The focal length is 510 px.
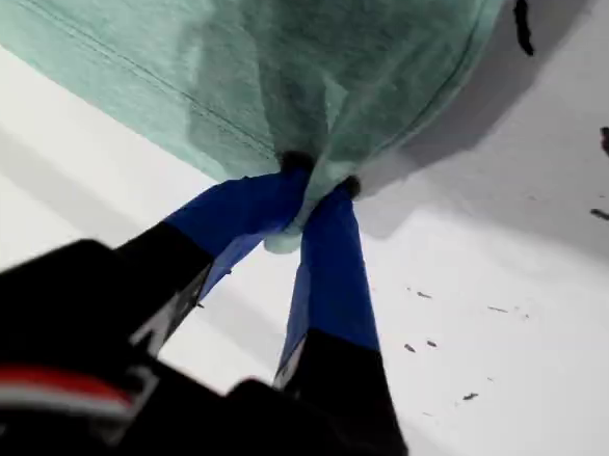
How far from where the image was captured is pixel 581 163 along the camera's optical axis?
0.394 feet

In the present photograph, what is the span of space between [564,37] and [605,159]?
0.03 meters

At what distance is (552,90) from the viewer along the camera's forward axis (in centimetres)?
11.4

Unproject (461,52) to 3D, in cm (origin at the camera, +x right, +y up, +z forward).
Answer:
(3.4, 3.8, 11.2)

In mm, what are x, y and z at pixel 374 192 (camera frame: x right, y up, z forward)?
(21, 11, 154)

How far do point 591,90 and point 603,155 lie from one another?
1.6cm

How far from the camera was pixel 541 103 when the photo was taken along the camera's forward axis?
0.12m

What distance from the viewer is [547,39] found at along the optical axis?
11.0 cm

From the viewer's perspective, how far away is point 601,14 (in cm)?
10.3

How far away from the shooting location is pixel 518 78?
0.12 metres

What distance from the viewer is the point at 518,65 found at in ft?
0.38

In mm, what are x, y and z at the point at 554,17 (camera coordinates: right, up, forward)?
(52, 44, 107)

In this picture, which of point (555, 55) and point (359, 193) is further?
point (359, 193)

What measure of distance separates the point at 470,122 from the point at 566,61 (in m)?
0.03

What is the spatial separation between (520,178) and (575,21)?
38mm

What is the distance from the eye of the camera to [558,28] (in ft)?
0.35

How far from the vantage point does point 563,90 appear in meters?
0.11

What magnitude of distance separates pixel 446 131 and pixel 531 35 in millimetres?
29
